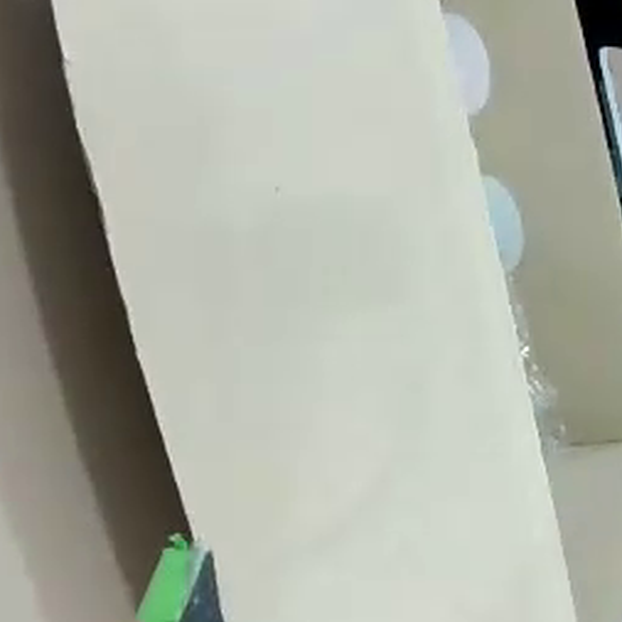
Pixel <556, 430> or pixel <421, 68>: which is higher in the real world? The one that's higher is pixel <421, 68>.
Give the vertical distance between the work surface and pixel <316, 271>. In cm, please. Measured up from the work surface, pixel <316, 271> is at 6.8cm.
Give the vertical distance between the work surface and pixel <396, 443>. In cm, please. Measured up from the work surface, pixel <396, 443> is at 7.6cm.
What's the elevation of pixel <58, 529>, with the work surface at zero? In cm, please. Relative to the work surface, the height of pixel <58, 529> is 0.0cm.
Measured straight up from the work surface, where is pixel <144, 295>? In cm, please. Measured up from the work surface, pixel <144, 295> is at 4.0cm.
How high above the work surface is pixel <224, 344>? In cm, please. Measured up from the work surface, pixel <224, 344> is at 5.1cm.
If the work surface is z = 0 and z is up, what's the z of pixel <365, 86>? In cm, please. Relative to the work surface, the height of pixel <365, 86> is 8.3cm.
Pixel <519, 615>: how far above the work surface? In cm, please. Measured up from the work surface, pixel <519, 615> is at 9.4cm.
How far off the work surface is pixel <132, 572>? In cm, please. Pixel <132, 572> is 0.0cm above the work surface.
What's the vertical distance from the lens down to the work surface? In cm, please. The lens's height over the work surface is 19.4cm.
